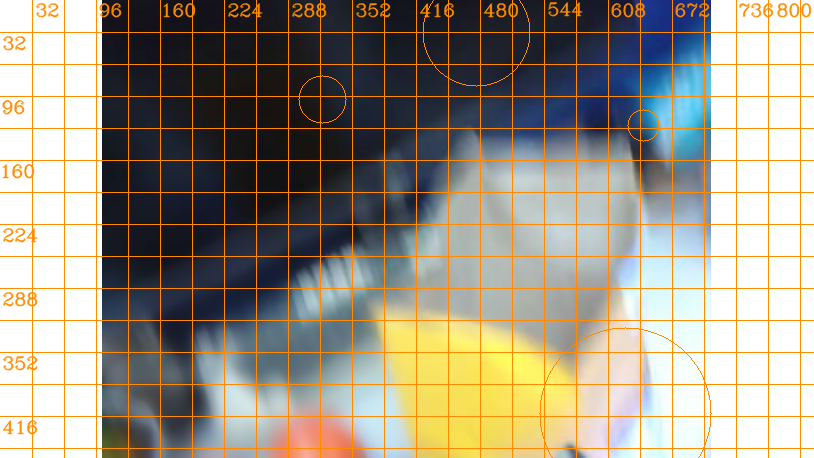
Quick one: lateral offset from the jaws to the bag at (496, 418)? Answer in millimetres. 70 millimetres right
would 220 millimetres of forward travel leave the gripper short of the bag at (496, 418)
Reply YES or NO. NO
